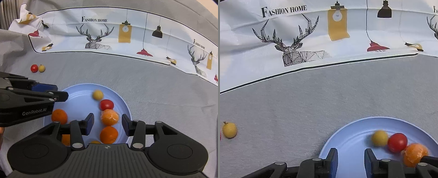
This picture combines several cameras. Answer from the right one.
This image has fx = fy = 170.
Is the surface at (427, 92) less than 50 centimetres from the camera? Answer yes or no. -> yes
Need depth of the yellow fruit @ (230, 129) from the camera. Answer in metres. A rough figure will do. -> Estimated at 0.24 metres.
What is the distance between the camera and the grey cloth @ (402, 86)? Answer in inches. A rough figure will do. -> 14 inches or so.
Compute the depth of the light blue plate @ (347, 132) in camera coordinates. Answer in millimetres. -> Approximately 248 millimetres.
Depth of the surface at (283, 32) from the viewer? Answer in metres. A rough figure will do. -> It's 0.45 metres away.
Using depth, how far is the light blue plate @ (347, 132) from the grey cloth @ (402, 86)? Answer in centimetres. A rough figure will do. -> 20 centimetres
